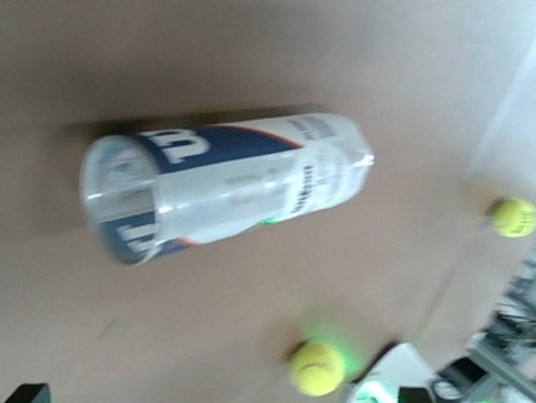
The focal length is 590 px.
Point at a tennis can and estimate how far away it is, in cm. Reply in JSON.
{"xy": [224, 184], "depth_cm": 34.4}
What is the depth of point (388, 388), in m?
1.015
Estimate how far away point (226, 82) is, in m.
0.390
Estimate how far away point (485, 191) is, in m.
0.945
